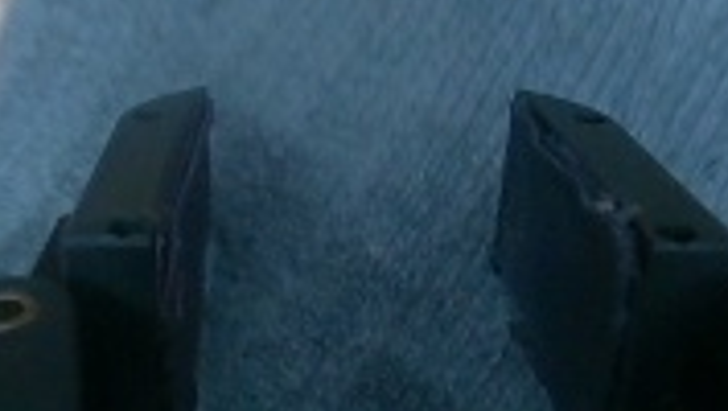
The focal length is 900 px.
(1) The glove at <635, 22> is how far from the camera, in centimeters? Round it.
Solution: Close to 11 centimeters.
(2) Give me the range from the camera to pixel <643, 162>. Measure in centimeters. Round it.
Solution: About 8 centimeters.
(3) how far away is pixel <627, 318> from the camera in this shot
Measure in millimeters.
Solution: Roughly 73 millimeters.
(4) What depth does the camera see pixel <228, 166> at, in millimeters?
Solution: Looks like 100 millimeters.
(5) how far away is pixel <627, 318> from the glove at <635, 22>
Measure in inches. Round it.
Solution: It comes to 2 inches.
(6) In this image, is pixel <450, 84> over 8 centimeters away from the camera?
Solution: Yes
